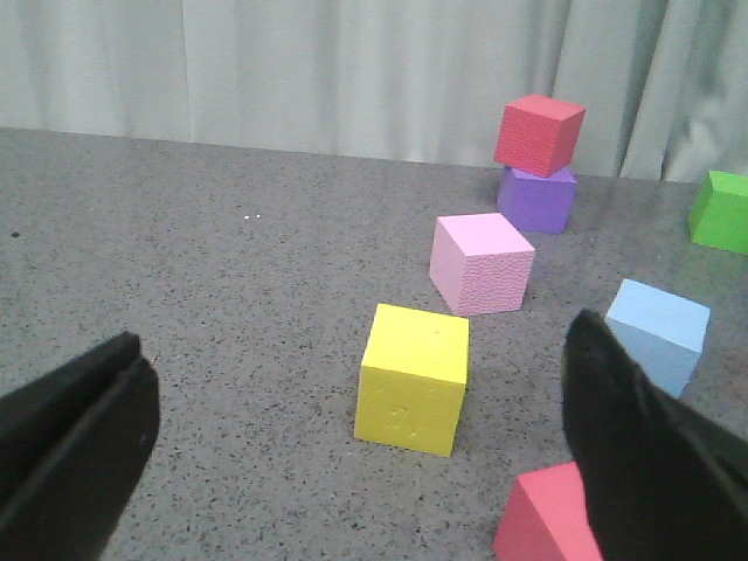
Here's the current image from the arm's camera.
What is the true length of the yellow cube @ (414, 365), not its size in pixels?
Answer:
about 0.083 meters
what is distance of the yellow cube @ (414, 365) to the camera
Answer:
about 0.327 meters
how wide is the pink cube @ (482, 257), more than 0.15 meters? True or false?
Answer:
false
For the yellow cube @ (414, 365), is its width over 0.1 meters? True or false?
Answer:
false
How much is the distance from the pink cube @ (482, 257) to the yellow cube @ (414, 365)?
Answer:
about 0.144 meters
